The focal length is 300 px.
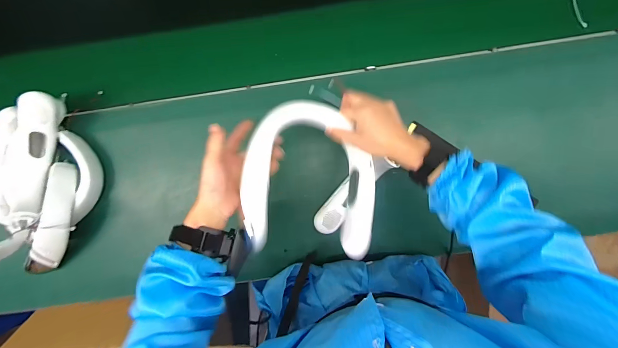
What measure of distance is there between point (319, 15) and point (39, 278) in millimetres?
918

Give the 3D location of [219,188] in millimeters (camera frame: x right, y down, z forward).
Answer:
(-117, 19, 388)

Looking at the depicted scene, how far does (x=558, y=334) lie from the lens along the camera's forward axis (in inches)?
10.12

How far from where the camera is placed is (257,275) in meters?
0.613

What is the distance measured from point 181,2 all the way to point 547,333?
807 mm

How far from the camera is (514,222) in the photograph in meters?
0.345

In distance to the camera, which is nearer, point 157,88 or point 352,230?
point 352,230

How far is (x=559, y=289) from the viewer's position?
0.280 meters

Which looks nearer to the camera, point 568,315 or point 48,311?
point 568,315

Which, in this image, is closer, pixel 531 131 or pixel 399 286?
pixel 399 286

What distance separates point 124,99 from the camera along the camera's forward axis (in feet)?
2.021

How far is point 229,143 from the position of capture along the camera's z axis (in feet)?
1.400

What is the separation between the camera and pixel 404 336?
25.1 centimetres

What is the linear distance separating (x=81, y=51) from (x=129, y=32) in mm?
92

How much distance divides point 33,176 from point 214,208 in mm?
444

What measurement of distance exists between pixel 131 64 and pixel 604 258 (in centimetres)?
149.3

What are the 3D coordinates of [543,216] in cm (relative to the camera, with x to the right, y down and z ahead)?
(27.4, 5.0, 34.7)

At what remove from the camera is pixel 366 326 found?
0.275 metres

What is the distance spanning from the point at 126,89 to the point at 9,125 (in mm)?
210

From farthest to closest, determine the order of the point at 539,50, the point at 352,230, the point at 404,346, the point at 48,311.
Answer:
the point at 48,311 > the point at 539,50 > the point at 352,230 > the point at 404,346

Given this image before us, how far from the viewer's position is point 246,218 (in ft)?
1.198

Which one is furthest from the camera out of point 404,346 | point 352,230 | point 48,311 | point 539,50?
point 48,311

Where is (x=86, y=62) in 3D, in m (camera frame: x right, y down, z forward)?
(-0.430, -0.215, 0.573)
